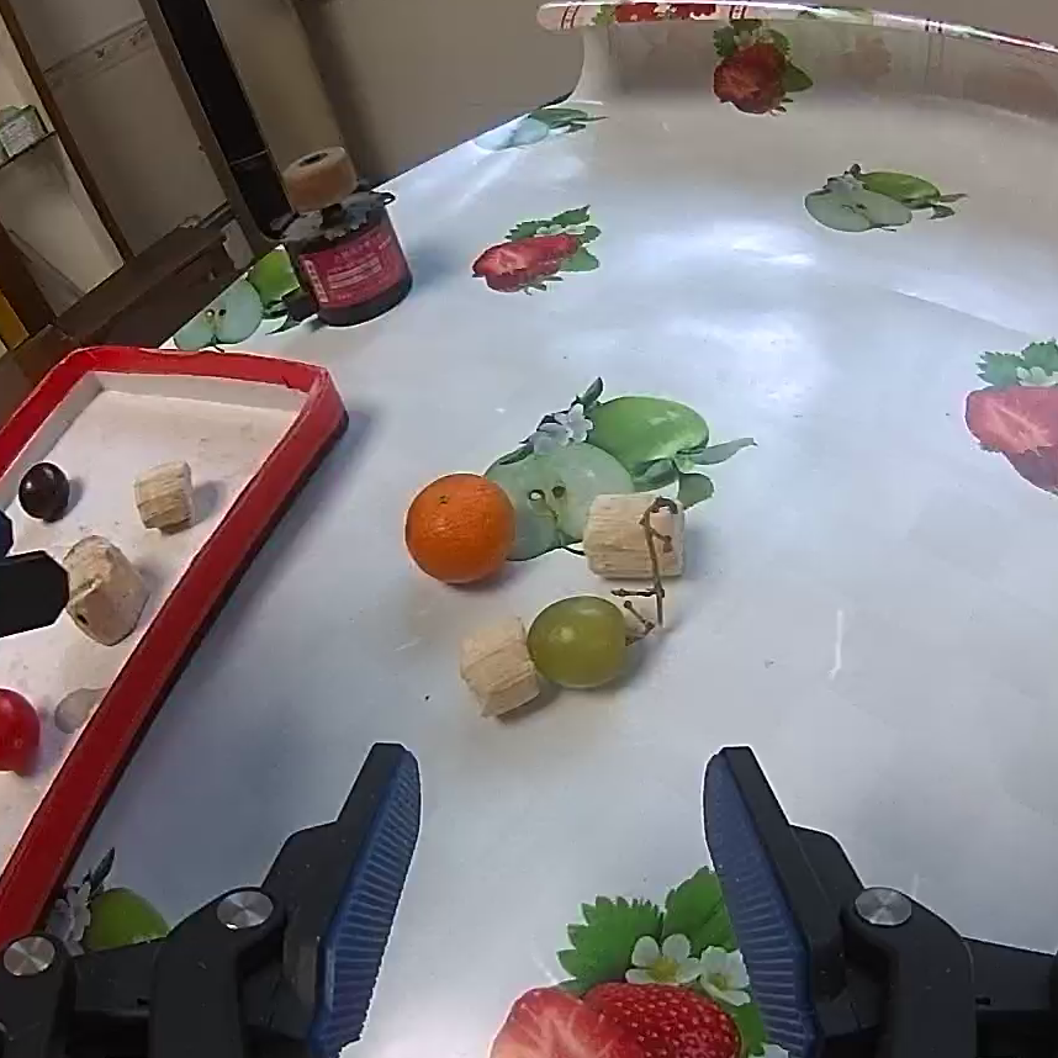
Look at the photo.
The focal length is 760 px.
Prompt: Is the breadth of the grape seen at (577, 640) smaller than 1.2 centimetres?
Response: no

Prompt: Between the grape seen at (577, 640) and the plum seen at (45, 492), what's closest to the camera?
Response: the grape

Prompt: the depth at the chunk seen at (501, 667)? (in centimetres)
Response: 20.6 centimetres

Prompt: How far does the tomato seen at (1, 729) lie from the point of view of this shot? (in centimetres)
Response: 22.3 centimetres

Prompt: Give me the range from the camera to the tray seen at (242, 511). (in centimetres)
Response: 26.1 centimetres

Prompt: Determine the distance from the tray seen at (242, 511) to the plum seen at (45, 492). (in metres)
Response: 0.143 metres

